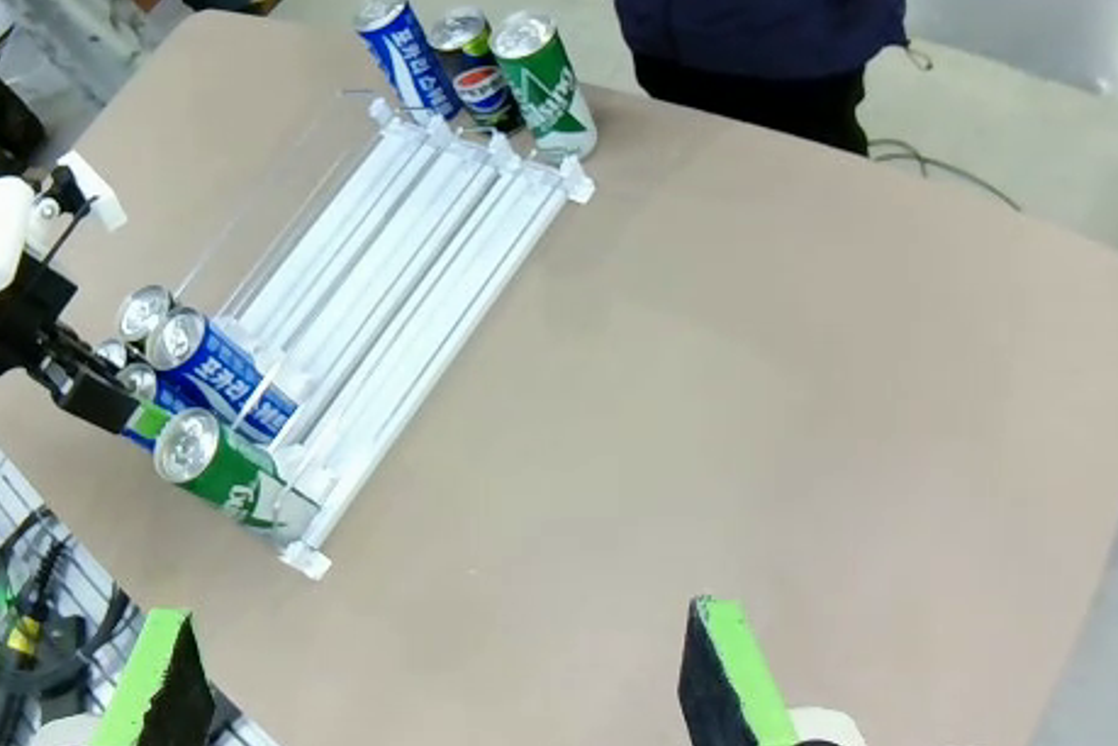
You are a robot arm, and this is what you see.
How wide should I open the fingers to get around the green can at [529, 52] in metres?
~0.048 meters
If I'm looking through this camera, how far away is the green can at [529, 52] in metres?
~0.634 meters
